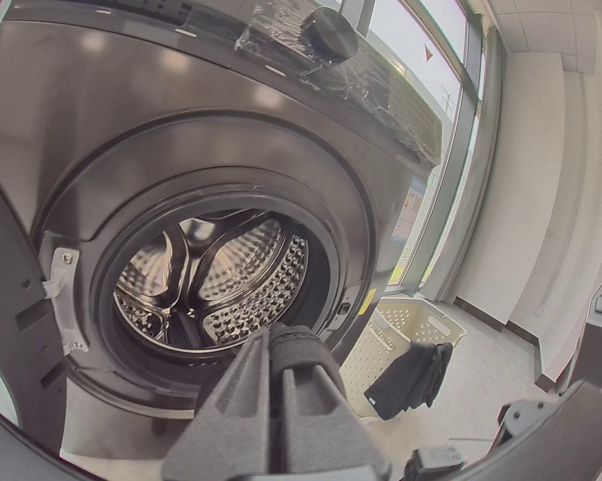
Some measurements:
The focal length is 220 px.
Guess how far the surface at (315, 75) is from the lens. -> 7.1 in.
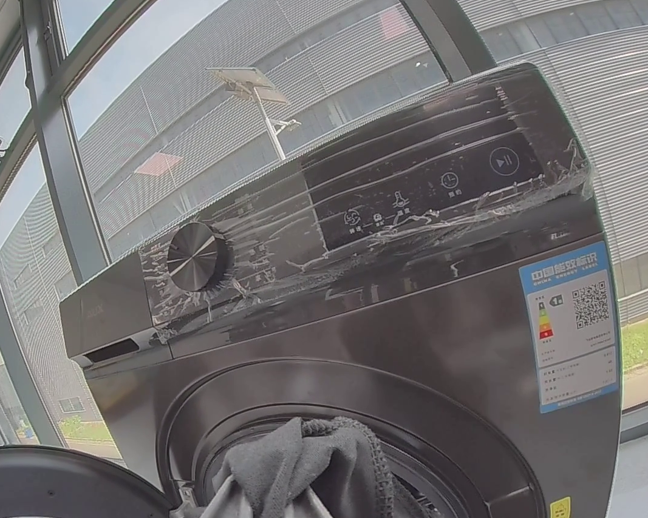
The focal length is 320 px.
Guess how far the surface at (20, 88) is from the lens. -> 50.7 in.
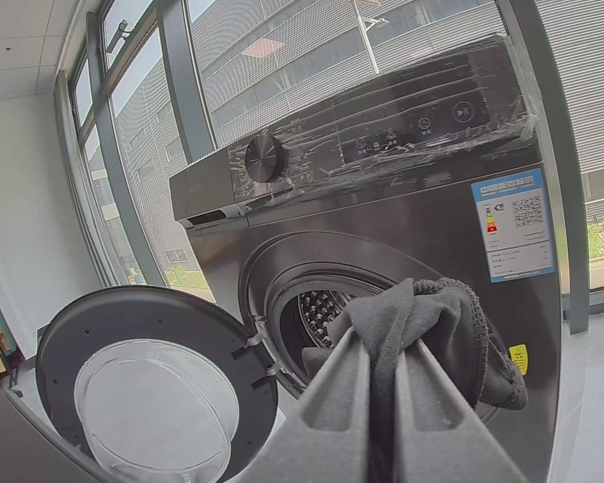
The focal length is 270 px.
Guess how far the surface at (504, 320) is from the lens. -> 9.9 in.
